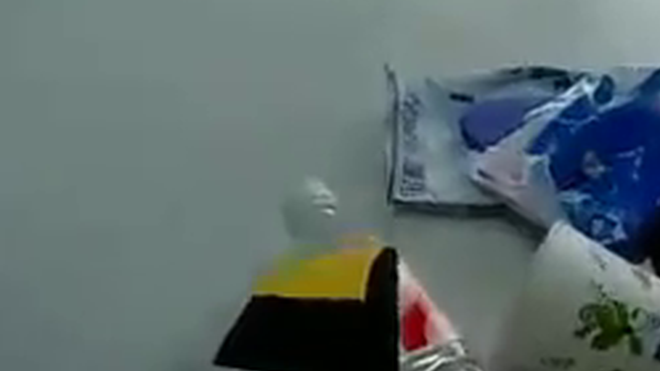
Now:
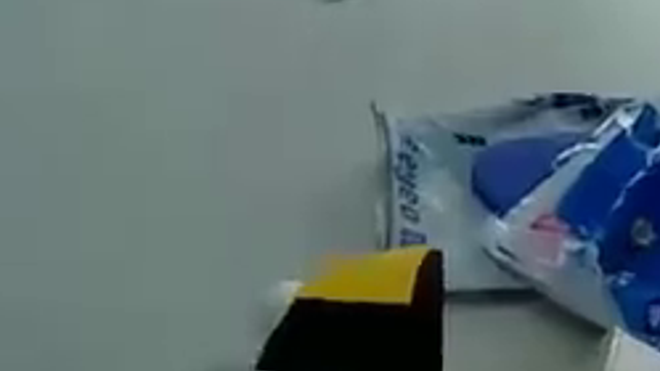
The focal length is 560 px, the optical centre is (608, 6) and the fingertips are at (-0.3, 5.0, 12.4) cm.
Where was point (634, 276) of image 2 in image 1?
[583, 198]
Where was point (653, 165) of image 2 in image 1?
[600, 114]
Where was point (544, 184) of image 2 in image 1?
[517, 131]
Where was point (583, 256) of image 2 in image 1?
[542, 178]
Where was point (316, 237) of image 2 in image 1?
[334, 164]
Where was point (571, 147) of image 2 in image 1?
[541, 105]
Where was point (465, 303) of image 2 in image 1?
[450, 216]
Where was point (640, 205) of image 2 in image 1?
[589, 142]
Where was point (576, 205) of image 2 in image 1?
[542, 146]
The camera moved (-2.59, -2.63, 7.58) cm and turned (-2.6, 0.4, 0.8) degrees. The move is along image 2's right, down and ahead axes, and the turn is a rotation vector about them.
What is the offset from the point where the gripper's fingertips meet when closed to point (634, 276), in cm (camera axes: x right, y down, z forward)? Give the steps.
Match in image 1: (583, 198)
Lens distortion: too large to triangulate
Depth ≈ 22.0 cm
Right of the camera ≈ 1.1 cm
Down from the camera ≈ 11.6 cm
From the fingertips = (right, down, depth) - fingertips = (1.1, 11.6, 22.0) - (-0.3, 5.0, 12.4) = (1.4, 6.6, 9.6) cm
If I closed now, would that point be between the fingertips? no
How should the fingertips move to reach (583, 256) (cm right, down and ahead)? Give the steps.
Match in image 1: (542, 178)
Lens distortion: too large to triangulate
Depth ≈ 21.3 cm
Right of the camera ≈ -1.0 cm
Down from the camera ≈ 10.2 cm
From the fingertips = (right, down, depth) - fingertips = (-1.0, 10.2, 21.3) - (-0.3, 5.0, 12.4) = (-0.7, 5.2, 8.9) cm
If I closed now, would that point be between the fingertips? no
